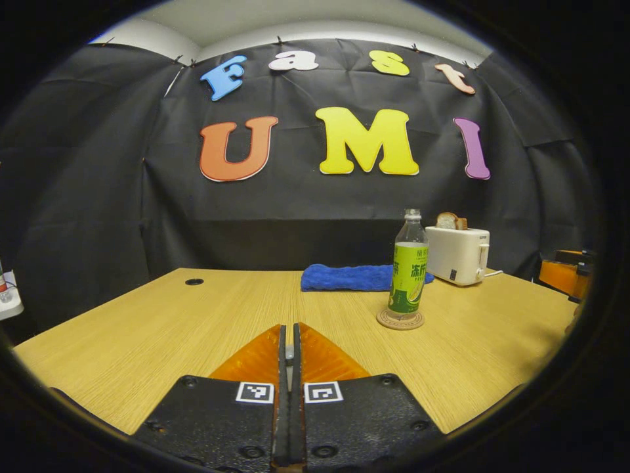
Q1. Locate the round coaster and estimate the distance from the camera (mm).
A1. (398, 324), 295 mm

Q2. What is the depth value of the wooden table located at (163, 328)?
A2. Approximately 243 mm

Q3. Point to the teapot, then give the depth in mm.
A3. No teapot visible

